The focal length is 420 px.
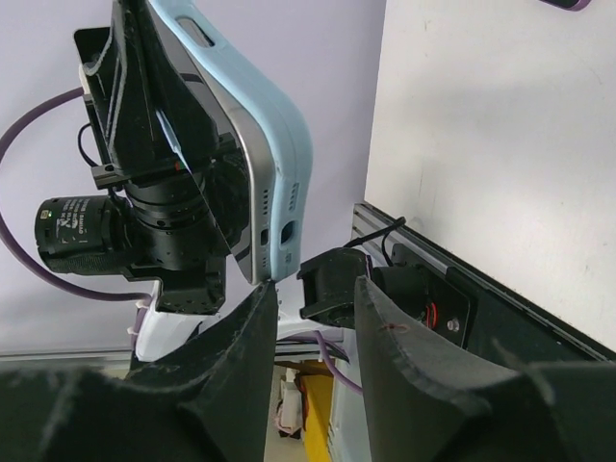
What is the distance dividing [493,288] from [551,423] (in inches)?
14.69

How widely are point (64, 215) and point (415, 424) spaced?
1.024 ft

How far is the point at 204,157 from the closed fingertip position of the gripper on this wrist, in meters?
0.115

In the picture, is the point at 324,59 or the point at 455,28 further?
the point at 324,59

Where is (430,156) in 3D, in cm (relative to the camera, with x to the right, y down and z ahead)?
(14.9, -9.0, 49.9)

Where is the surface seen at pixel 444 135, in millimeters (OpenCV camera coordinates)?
(157, -110, 471)

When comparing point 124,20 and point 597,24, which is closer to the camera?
point 124,20

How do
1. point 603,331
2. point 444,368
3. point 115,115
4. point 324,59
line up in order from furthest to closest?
point 324,59 > point 603,331 > point 115,115 > point 444,368

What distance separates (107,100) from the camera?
251mm

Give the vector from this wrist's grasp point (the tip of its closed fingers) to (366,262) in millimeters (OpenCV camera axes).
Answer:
(63, 16, 321)

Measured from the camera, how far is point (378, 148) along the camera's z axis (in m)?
0.670

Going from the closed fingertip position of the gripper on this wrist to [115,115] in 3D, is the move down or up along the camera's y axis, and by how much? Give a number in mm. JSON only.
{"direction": "up", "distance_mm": 76}

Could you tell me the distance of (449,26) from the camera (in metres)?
0.467

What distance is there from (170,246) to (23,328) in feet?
1.974

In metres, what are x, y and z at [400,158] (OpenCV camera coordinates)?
(0.132, -0.102, 0.583)

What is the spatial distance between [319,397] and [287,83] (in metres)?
2.914

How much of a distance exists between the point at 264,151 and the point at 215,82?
0.080 feet

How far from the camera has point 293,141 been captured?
0.108m

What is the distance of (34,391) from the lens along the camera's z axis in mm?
33

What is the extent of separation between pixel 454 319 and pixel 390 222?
0.231 metres

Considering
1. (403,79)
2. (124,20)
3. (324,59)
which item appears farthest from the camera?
(324,59)

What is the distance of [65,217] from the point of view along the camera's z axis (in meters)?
0.300

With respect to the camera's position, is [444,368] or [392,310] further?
[392,310]

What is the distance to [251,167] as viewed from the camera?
10.8 centimetres

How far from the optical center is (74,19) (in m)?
0.621

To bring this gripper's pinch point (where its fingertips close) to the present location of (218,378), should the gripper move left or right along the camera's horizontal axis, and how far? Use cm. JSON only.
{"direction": "left", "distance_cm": 1.7}

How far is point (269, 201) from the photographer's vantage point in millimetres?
116
